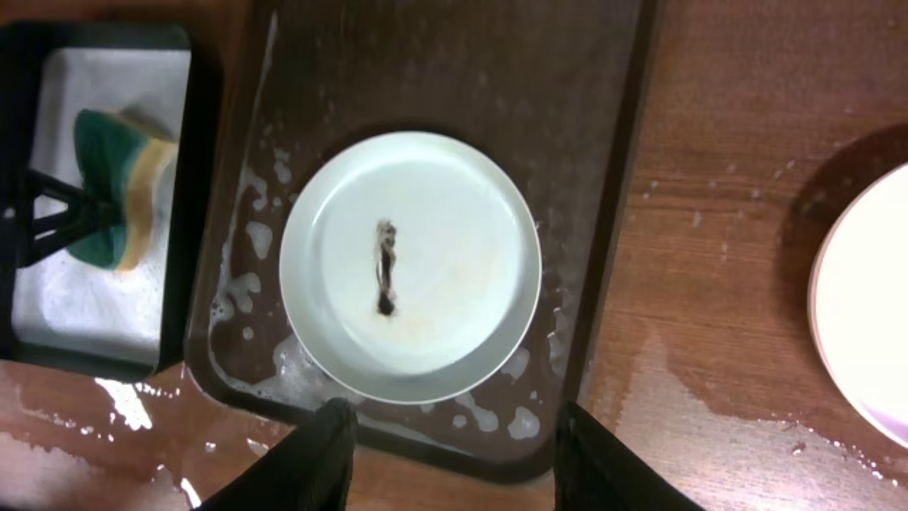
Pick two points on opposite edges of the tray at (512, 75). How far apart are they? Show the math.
True size ≈ 30.9 cm
Edges: (216, 174), (608, 247)
Apparent size = √((608 − 216)² + (247 − 174)²) = 399 px
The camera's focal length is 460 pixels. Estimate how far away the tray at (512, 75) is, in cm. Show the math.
Depth = focal length × true size / apparent size = 460 × 30.9 / 399 = 35.6 cm
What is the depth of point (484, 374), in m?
0.32
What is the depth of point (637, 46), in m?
0.32
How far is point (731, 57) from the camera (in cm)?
30.5
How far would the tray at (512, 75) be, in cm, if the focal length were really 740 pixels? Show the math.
Depth = focal length × true size / apparent size = 740 × 30.9 / 399 = 57.3 cm
